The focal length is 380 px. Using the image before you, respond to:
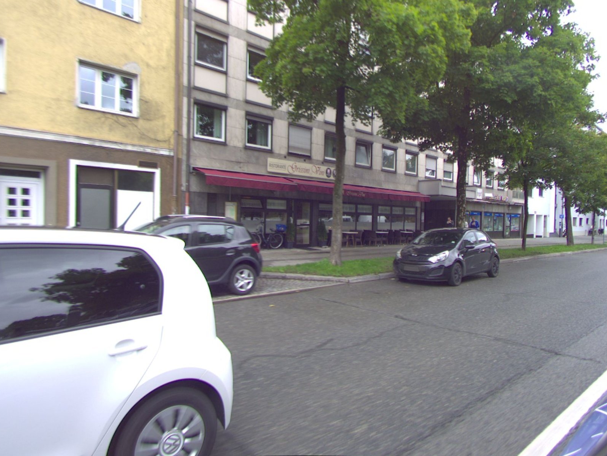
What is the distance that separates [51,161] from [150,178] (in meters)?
3.57

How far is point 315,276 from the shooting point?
395 inches

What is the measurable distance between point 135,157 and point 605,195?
3214 centimetres

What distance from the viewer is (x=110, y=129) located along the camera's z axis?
12.2 meters

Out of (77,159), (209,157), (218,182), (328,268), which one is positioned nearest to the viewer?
(328,268)

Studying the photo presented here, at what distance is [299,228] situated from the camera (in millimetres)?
18759

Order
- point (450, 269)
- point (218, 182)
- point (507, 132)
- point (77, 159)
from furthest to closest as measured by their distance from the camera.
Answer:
1. point (507, 132)
2. point (218, 182)
3. point (77, 159)
4. point (450, 269)

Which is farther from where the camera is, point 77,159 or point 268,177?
point 268,177

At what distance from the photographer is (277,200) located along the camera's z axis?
1691 centimetres

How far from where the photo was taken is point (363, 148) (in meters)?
20.6

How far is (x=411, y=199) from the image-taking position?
2179 cm

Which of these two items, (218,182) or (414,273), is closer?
(414,273)

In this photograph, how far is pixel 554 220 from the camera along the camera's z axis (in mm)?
43098

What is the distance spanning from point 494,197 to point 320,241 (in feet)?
66.1

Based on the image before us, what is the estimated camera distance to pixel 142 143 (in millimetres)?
12891

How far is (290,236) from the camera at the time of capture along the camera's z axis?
16.9 m

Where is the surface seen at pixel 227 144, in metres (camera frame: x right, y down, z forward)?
(-3.01, -3.18, 15.00)

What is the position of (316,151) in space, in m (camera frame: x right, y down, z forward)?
(0.64, -3.54, 18.16)

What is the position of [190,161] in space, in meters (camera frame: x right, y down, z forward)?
(-4.19, -2.37, 14.00)

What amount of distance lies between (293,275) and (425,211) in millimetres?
19621

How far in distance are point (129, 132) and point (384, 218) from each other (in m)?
17.8

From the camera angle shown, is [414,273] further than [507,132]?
No

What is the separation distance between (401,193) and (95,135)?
1521 cm
